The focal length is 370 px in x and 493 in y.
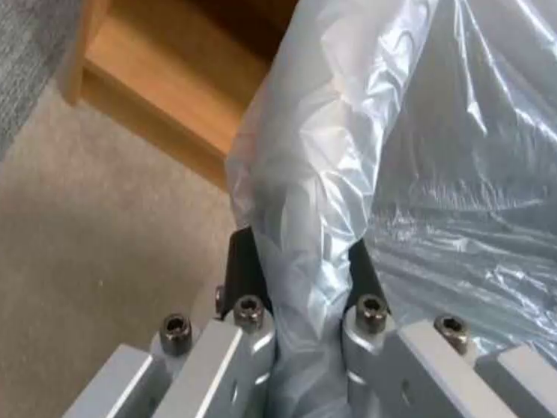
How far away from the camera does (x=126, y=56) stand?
1.489 ft

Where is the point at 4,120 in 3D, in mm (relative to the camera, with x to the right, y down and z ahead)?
(-317, -76, 400)

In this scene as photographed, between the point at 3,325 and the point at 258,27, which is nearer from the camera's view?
the point at 3,325

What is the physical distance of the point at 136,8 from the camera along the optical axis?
1.620 feet

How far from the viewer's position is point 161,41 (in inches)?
19.68

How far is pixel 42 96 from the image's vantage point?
17.28 inches

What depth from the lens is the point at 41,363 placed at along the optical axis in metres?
0.341

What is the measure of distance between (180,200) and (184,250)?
0.188 feet

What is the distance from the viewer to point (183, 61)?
511 mm

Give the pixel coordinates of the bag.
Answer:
[435,132]

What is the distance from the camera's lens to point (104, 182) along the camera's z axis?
447 mm

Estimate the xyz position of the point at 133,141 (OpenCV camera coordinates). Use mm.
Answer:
(-199, -69, 491)

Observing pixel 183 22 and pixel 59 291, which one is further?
pixel 183 22

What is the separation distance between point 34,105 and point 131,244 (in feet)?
0.572

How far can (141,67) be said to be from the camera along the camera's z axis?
462 millimetres

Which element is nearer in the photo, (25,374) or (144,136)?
(25,374)

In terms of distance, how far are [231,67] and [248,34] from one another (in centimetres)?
8.5

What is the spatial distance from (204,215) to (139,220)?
9.5cm
